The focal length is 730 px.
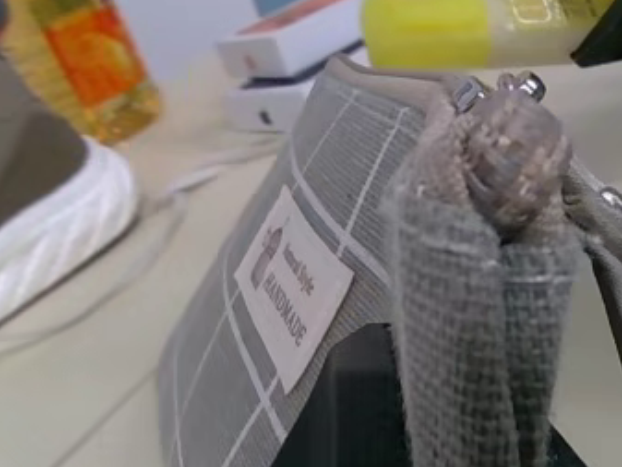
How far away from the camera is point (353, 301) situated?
0.12 meters

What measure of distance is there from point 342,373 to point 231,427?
0.263 feet

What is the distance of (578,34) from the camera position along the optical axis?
0.694 ft

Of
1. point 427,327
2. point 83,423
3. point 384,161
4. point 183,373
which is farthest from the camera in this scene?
point 83,423

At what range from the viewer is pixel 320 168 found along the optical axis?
0.16 meters

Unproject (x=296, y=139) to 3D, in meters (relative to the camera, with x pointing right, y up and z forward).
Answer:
(-0.003, 0.023, 0.180)

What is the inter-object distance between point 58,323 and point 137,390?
3.60 inches

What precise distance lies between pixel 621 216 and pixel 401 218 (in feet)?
0.08

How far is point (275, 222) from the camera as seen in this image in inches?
6.50

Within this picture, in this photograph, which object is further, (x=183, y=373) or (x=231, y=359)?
(x=183, y=373)

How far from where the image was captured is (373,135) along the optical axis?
139mm

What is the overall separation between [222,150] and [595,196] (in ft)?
1.37

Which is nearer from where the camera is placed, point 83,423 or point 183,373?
point 183,373

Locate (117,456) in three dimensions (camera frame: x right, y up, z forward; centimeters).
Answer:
(-6.2, -7.1, 23.0)

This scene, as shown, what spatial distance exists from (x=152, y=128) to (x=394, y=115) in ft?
1.58

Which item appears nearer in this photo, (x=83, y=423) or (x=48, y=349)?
(x=83, y=423)

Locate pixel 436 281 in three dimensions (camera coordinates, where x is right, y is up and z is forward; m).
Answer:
(0.010, -0.004, 0.056)

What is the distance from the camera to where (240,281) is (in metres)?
0.17

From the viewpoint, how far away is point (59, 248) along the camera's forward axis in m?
0.37

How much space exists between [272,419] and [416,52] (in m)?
0.12

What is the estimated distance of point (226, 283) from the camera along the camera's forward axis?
0.595 feet

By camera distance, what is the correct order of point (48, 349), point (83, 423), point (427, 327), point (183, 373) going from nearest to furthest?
point (427, 327) < point (183, 373) < point (83, 423) < point (48, 349)

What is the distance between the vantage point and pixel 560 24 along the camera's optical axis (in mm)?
209
